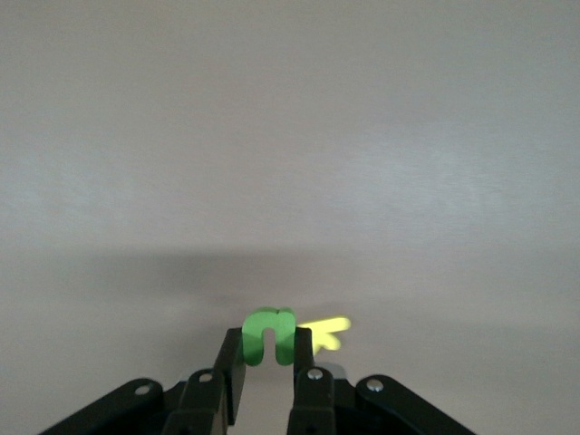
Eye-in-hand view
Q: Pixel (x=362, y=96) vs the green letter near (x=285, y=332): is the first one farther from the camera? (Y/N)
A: Y
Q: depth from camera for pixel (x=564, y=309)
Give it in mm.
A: 231 mm
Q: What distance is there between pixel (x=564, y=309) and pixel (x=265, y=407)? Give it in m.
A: 0.21 m
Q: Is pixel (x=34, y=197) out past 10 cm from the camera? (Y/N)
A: Y
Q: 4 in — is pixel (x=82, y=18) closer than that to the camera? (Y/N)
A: N
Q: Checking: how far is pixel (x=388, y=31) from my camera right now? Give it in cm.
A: 24 cm
